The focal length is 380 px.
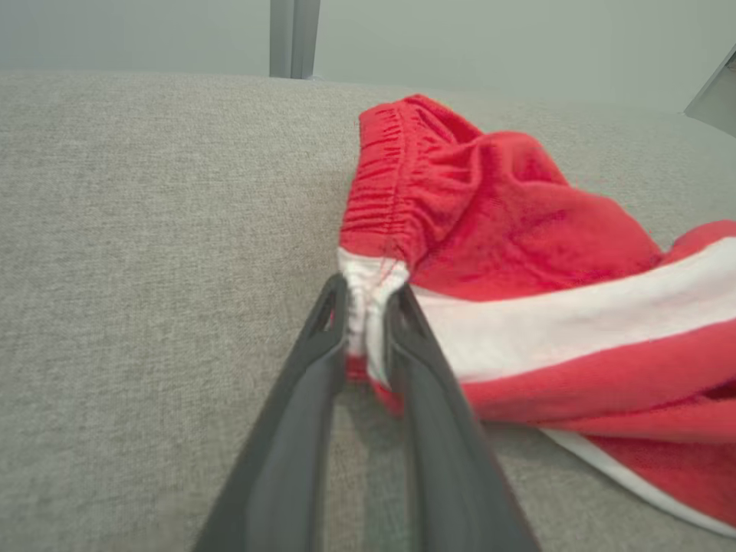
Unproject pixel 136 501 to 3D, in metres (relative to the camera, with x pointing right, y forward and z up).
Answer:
(-0.054, 0.085, -0.053)

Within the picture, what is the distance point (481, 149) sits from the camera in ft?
0.430

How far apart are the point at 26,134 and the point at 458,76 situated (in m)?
0.660

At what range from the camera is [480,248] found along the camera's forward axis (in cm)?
13.0

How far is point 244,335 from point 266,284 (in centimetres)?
2.1

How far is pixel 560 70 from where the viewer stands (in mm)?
714

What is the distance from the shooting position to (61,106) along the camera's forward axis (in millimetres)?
185

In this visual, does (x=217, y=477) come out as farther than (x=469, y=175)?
No

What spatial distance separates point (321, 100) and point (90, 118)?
0.137 meters

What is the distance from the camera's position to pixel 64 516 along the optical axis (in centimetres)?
8.0

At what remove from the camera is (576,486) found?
0.359ft

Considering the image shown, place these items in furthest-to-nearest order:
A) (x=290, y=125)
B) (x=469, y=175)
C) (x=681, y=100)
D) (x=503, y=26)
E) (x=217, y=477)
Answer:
(x=681, y=100), (x=503, y=26), (x=290, y=125), (x=469, y=175), (x=217, y=477)

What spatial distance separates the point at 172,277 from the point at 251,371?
45 mm

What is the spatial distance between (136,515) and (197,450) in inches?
0.71

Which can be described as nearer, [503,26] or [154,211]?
[154,211]

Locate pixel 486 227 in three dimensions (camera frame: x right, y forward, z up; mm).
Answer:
(40, 128, 17)

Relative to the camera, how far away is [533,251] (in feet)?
0.444

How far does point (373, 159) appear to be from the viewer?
0.130 m

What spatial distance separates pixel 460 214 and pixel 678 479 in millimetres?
102

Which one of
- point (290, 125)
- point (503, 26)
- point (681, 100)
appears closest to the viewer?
point (290, 125)

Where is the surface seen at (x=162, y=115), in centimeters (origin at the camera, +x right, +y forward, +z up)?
(-11.1, 19.5, 8.7)

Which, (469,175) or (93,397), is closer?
(93,397)

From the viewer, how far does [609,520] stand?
0.347 feet
